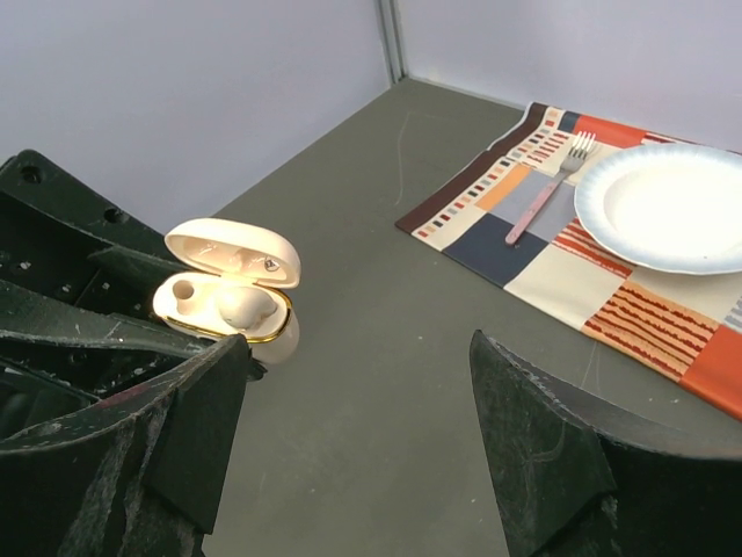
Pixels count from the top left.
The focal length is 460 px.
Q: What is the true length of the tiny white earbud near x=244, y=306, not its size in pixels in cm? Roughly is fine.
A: About 2 centimetres
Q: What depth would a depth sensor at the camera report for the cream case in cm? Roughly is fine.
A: About 17 centimetres
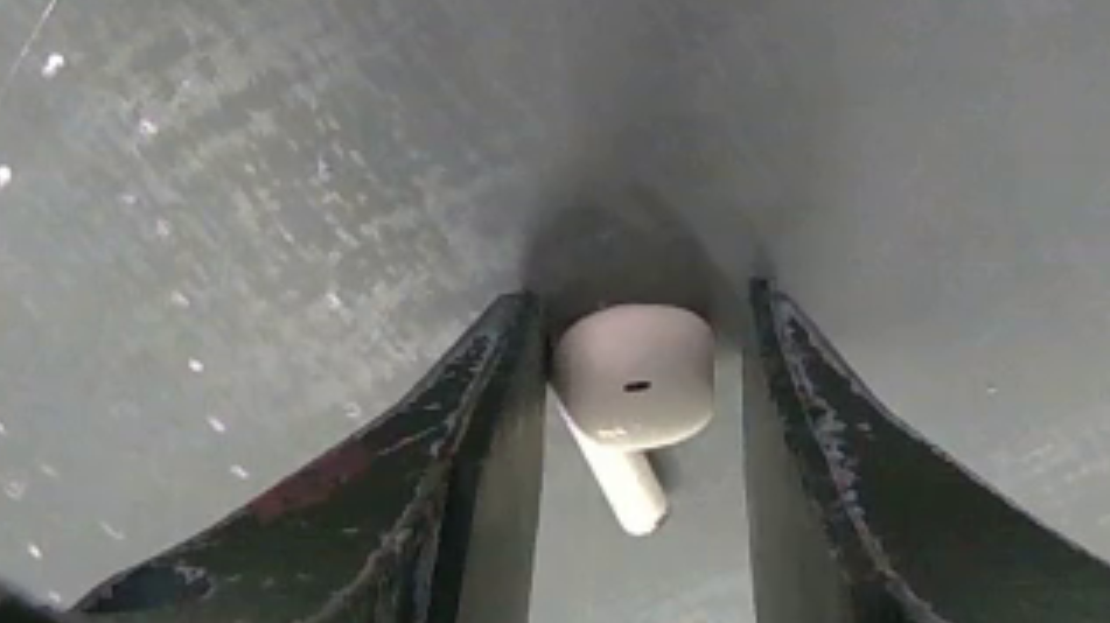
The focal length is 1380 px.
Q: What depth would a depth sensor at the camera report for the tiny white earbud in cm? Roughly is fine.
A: About 14 centimetres
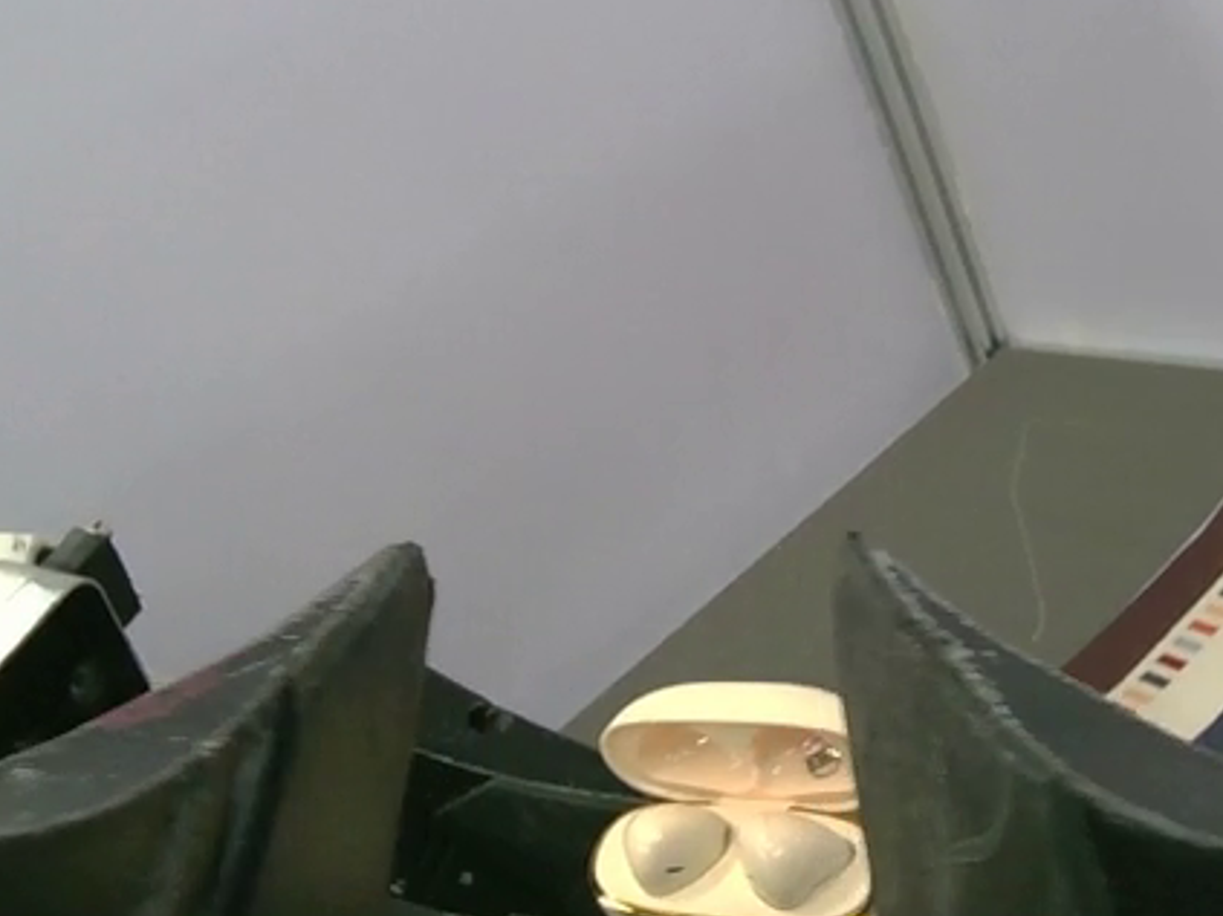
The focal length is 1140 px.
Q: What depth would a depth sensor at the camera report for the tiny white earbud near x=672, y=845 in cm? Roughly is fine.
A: About 19 centimetres
